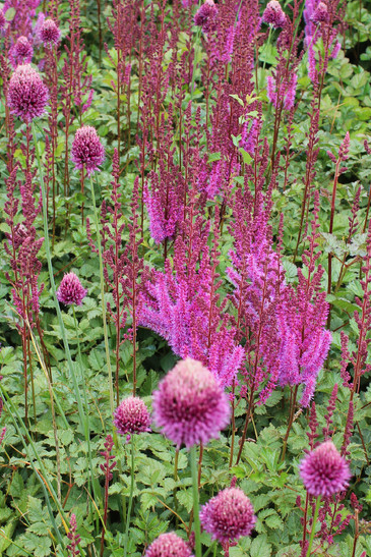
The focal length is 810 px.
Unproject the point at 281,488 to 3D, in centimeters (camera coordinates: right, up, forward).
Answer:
(29, -63, 244)

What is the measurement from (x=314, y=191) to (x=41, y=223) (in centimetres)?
125

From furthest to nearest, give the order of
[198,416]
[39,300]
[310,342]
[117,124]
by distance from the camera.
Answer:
[117,124] → [39,300] → [310,342] → [198,416]

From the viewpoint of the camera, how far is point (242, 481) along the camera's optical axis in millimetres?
2460

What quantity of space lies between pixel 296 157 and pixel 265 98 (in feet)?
1.22

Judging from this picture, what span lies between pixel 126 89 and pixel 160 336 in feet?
4.72

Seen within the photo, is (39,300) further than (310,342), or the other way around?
(39,300)

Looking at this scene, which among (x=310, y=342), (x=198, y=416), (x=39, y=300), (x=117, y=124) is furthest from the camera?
(x=117, y=124)

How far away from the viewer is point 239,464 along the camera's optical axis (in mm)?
2481

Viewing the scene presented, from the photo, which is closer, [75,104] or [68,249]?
[68,249]

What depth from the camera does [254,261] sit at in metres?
2.72

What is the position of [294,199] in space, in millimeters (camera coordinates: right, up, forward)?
(536, 392, 3985)

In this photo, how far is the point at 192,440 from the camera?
4.20 ft

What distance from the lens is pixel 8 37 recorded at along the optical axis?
4397 mm

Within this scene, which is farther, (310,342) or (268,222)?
(268,222)

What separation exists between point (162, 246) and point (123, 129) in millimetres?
1156

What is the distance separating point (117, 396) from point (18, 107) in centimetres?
98

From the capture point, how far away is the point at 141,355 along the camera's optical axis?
304cm

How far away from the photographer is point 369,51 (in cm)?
506

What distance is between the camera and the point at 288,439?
2.57 meters

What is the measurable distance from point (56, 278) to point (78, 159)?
2.82 ft

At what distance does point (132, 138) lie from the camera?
4443mm

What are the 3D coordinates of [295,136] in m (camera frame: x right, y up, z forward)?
(0.56, 0.73, 4.15)
